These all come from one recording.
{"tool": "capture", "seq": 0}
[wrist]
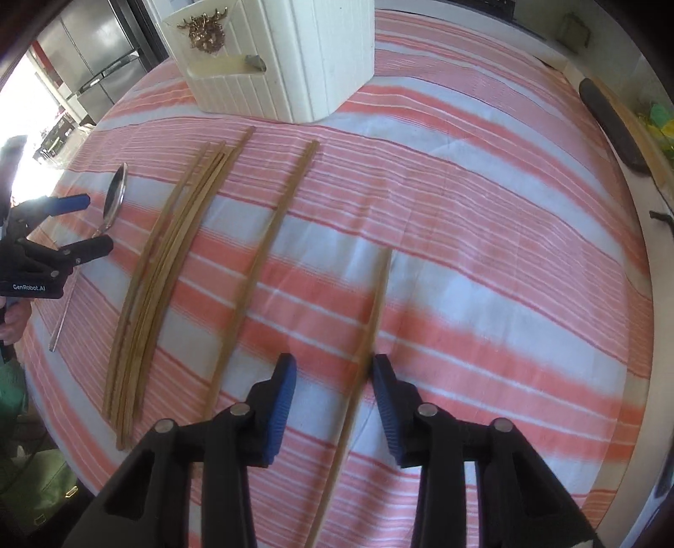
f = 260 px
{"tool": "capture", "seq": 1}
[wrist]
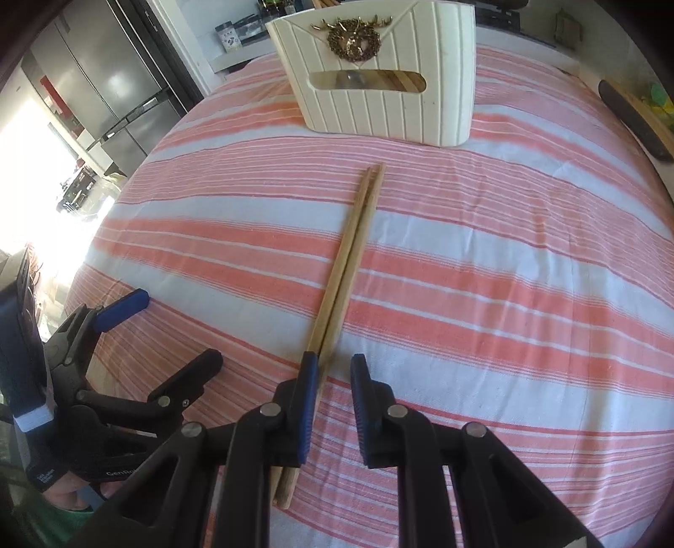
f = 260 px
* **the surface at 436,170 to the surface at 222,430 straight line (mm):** 200
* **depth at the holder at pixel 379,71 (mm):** 132
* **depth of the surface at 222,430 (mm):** 70
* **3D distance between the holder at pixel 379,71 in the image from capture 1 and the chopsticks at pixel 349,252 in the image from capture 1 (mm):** 137
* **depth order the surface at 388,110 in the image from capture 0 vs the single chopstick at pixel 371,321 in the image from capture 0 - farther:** surface at 388,110 in the image from capture 0
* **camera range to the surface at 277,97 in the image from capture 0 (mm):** 148
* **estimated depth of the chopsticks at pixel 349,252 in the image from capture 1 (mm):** 152
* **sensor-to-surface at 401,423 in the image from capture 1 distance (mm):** 70
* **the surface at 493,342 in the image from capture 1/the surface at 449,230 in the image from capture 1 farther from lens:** surface at 449,230 in the image from capture 1
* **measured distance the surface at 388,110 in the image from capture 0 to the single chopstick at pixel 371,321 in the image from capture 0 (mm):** 169
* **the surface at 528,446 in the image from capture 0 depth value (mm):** 51
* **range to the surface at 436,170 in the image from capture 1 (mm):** 166
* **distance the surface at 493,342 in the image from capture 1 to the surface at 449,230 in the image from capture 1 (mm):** 71
